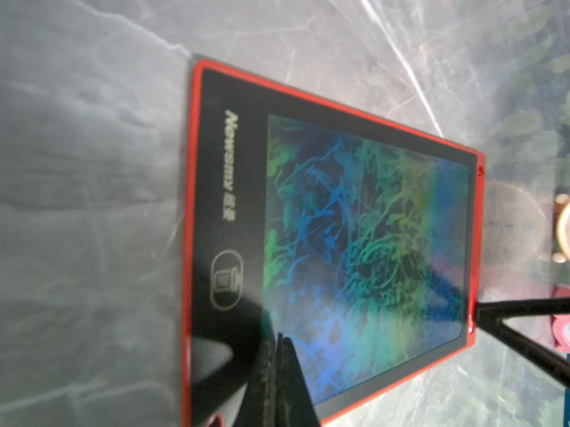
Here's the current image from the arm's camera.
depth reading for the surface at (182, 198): 0.082 m
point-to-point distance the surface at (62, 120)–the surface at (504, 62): 0.301 m
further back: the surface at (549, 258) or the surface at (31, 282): The surface at (549, 258)
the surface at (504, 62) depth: 0.203 m
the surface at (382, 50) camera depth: 0.129 m
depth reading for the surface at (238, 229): 0.089 m
